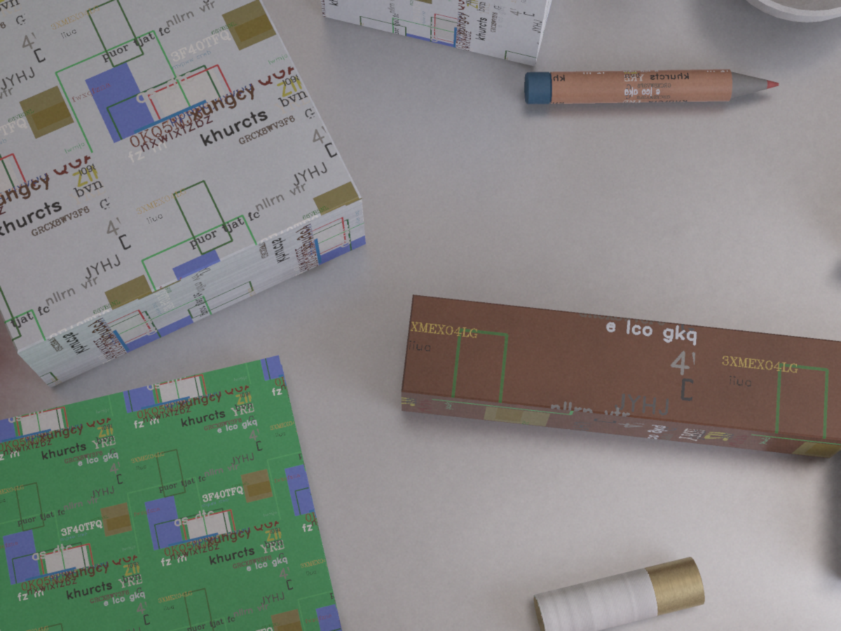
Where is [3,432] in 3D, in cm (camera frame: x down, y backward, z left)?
(5.1, -67.0, 18.1)

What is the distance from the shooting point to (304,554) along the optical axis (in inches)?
25.83

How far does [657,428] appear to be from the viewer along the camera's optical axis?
66.7cm

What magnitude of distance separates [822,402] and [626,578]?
11.2 cm

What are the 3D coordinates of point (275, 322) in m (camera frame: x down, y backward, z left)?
(0.003, -0.703, 0.066)

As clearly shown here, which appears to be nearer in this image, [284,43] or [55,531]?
[55,531]

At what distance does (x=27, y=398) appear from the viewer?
27.27 inches

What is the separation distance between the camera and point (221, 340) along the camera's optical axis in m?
0.701

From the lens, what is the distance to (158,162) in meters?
0.658

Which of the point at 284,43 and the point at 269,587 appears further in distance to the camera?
the point at 284,43

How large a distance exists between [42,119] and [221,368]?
132 mm

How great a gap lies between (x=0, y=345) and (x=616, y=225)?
288 millimetres

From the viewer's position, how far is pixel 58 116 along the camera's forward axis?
66.4 cm

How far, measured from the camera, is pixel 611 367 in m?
0.659

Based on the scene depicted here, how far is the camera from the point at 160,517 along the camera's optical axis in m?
0.660

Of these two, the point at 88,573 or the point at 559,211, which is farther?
the point at 559,211

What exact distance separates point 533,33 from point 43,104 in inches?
8.74

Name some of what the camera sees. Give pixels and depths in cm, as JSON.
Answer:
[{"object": "battery", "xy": [621, 598], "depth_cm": 64.8}, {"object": "box", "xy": [623, 376], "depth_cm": 65.8}]
